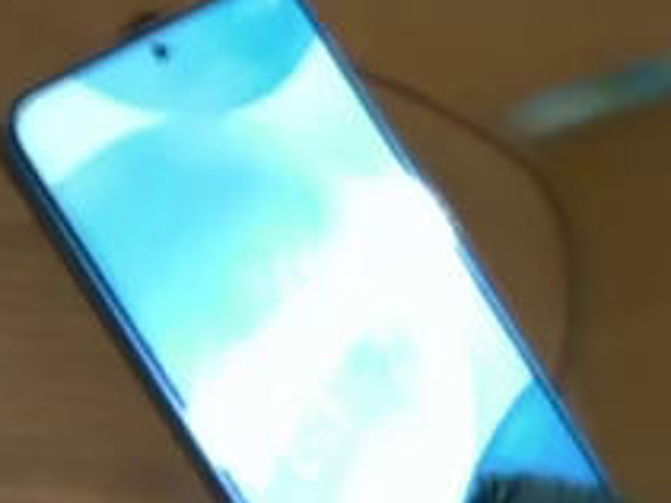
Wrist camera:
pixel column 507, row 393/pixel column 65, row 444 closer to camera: pixel column 507, row 393
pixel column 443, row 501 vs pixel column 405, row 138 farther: pixel column 405, row 138
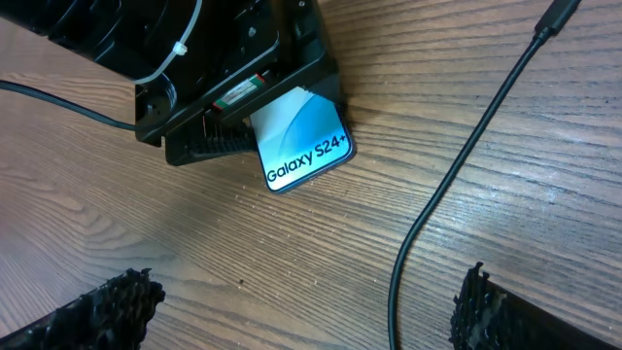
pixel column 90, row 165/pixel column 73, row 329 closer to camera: pixel column 73, row 329
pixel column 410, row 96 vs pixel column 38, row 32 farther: pixel column 410, row 96
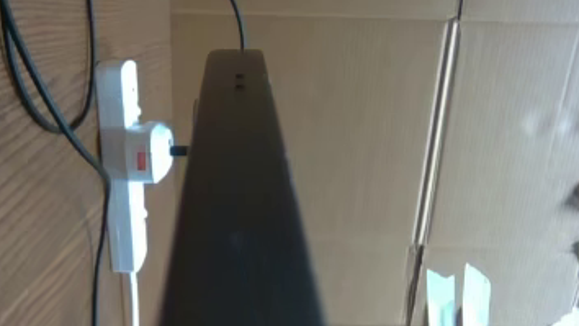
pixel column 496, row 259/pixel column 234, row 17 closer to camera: pixel column 234, row 17
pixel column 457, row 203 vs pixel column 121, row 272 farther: pixel column 457, row 203
